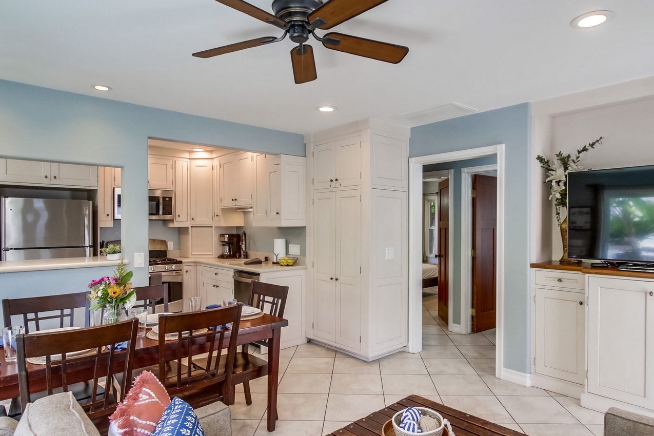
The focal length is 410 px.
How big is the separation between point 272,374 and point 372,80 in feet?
6.99

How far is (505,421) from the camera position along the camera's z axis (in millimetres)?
2725

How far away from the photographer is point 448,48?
94.0 inches

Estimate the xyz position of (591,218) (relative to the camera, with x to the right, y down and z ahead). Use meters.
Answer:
(2.05, 0.00, 3.07)

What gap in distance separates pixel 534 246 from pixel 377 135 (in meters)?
1.78

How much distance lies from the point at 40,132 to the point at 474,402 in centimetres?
386

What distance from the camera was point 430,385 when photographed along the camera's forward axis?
3.39m

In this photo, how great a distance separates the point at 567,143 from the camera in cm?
352

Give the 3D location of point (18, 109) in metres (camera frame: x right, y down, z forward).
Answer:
(-2.23, -0.78, 3.05)

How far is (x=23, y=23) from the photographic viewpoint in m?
2.18

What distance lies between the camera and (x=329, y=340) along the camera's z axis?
4394 millimetres

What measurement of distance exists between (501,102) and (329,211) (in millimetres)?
1986

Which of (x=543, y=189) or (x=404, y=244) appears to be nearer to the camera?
(x=543, y=189)

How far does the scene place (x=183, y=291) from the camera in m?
5.57

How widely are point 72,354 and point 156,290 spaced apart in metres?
1.00

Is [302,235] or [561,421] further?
[302,235]

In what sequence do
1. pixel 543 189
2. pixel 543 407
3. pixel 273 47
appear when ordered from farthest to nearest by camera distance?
pixel 543 189 > pixel 543 407 > pixel 273 47

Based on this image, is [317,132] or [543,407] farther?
[317,132]

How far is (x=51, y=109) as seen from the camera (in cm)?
317

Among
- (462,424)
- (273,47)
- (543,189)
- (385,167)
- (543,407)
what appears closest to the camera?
(462,424)

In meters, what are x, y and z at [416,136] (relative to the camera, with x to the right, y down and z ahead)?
(0.94, -0.84, 4.25)

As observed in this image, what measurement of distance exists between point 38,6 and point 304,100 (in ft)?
5.98

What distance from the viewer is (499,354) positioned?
11.5ft
